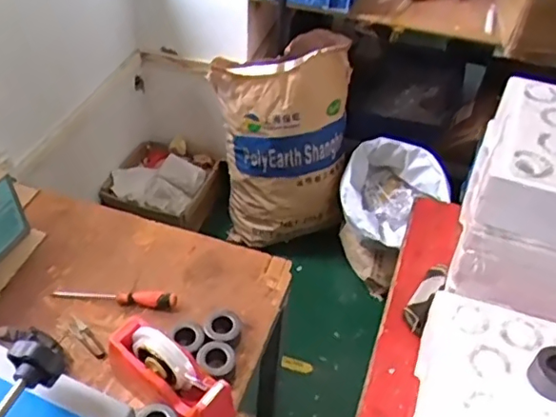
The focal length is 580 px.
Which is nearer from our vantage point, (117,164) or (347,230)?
(347,230)

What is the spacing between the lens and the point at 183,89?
6.292 feet

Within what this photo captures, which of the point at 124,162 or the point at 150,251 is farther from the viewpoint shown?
the point at 124,162

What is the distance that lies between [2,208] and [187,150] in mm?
1025

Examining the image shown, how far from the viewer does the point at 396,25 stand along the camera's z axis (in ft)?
5.101

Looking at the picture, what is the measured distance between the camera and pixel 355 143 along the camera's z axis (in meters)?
1.866

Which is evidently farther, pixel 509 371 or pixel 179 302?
pixel 179 302

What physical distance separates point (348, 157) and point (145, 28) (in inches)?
29.31

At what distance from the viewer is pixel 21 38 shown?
133.1 cm

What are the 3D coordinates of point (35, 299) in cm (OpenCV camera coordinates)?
(-42.6, 16.0, 99.2)

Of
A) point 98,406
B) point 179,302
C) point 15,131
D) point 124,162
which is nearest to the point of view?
point 98,406

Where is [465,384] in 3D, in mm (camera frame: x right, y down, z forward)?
(242, 228, 764)

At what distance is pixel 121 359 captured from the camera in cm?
83.3

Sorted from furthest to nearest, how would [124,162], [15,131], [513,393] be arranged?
[124,162]
[15,131]
[513,393]

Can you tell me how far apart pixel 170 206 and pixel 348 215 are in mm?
563

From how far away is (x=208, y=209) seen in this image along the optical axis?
6.199 ft

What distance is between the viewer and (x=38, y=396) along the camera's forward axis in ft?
2.153

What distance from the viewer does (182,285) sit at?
1.024 m

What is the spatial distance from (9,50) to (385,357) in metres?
1.051

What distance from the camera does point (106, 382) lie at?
0.903m

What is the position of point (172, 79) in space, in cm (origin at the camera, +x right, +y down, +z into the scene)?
(-34.8, -42.6, 188.9)

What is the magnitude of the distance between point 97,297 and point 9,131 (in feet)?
1.939

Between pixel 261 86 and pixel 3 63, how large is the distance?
0.656 meters
